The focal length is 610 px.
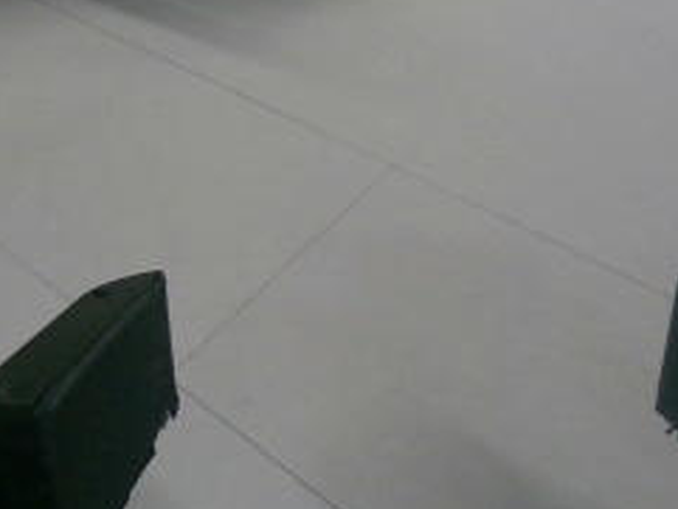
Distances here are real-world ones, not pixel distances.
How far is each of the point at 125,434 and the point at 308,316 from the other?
78 mm

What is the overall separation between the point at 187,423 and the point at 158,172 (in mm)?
87

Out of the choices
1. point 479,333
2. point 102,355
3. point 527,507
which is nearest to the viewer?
point 102,355

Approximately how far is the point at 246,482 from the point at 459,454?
0.152 feet

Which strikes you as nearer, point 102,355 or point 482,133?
point 102,355

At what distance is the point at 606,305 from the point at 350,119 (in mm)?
102

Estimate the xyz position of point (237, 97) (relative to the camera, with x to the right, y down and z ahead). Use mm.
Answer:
(-35, -55, 219)

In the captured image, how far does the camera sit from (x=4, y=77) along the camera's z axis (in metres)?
0.232

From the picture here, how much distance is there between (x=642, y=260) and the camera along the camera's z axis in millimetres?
163

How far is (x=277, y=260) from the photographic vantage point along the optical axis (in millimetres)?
168

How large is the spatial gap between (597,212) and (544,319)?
0.044 m

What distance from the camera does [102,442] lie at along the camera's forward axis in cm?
7.4

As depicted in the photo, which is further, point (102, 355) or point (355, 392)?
point (355, 392)

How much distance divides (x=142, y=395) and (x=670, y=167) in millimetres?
172

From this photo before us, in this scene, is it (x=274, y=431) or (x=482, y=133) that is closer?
(x=274, y=431)

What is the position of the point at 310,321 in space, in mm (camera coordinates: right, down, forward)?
(-7, 17, 155)

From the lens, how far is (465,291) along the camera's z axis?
15.9 centimetres

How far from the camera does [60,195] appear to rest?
189mm

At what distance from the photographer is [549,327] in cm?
15.1

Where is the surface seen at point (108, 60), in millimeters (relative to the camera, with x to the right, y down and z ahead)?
(-87, -73, 237)

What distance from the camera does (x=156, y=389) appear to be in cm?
9.2

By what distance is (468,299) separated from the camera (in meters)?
0.157

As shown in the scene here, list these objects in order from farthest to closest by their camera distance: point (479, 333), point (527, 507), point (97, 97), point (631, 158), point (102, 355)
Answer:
point (97, 97), point (631, 158), point (479, 333), point (527, 507), point (102, 355)
